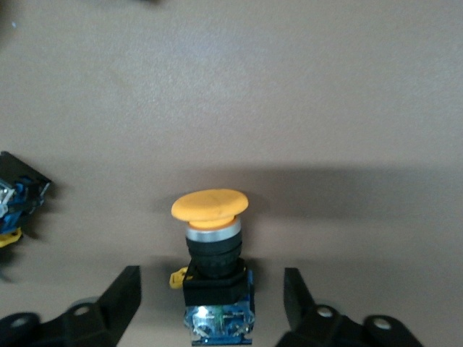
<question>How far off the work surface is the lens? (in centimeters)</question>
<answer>15.8</answer>
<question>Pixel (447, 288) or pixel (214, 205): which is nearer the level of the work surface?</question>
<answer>pixel (447, 288)</answer>
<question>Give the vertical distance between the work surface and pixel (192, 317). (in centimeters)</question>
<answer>2.9</answer>
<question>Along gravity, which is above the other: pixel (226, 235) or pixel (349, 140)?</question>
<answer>pixel (226, 235)</answer>
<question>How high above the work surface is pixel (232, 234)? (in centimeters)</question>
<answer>2.6</answer>
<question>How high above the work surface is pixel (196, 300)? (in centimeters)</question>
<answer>3.0</answer>
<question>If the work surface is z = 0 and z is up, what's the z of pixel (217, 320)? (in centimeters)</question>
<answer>2.9</answer>
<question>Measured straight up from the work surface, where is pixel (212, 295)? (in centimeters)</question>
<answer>3.0</answer>
